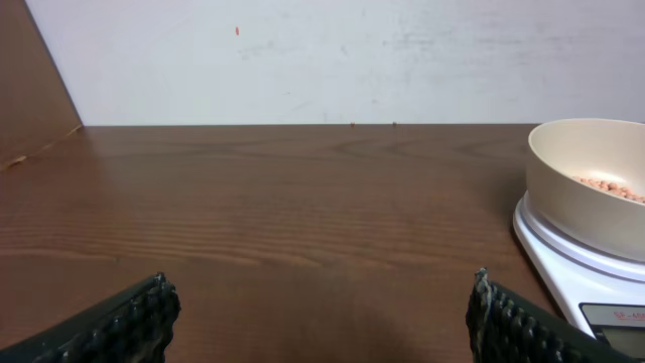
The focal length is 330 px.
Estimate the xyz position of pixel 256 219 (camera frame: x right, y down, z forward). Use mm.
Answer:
(-81, 44, 383)

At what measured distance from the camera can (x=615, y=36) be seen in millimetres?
503

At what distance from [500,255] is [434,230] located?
0.067 m

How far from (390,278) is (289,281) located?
0.093 m

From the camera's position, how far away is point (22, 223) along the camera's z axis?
394 millimetres

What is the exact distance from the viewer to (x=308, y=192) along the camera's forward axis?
1.406ft

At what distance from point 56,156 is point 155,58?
9.19 inches

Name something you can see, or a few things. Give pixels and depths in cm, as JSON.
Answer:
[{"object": "bowl", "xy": [590, 191], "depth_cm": 23.7}]

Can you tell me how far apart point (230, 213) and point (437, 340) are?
0.263 metres

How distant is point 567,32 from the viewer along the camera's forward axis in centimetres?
50.6

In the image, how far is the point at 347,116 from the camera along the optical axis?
0.605 meters

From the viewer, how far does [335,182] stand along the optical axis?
0.445 meters

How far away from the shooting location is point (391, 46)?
21.10 inches

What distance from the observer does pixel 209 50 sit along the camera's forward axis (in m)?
0.561

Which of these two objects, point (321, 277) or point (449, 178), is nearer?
point (321, 277)

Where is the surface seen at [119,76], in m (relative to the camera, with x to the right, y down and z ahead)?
(-0.379, -0.194, 0.595)

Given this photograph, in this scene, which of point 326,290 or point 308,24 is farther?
point 308,24
